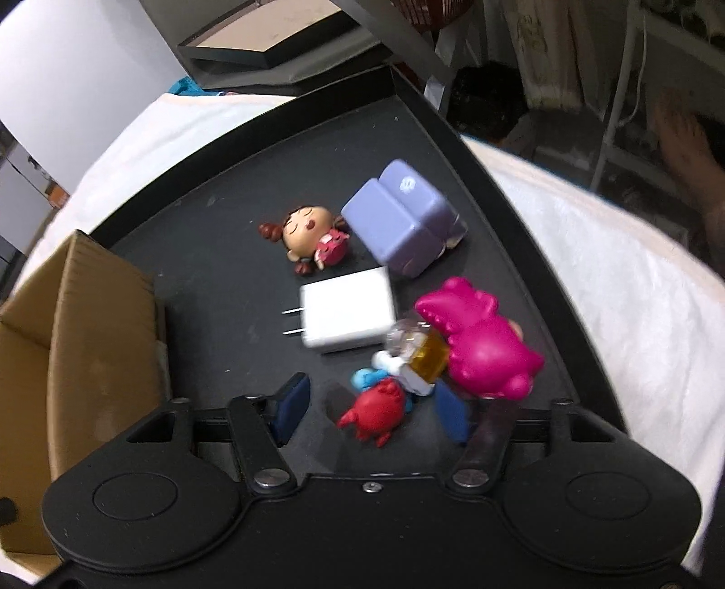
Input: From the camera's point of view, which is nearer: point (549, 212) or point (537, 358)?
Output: Point (537, 358) is nearer.
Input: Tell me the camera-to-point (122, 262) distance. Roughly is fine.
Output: The depth is 17 cm.
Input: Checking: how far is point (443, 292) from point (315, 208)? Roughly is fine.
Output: Just about 9 cm.
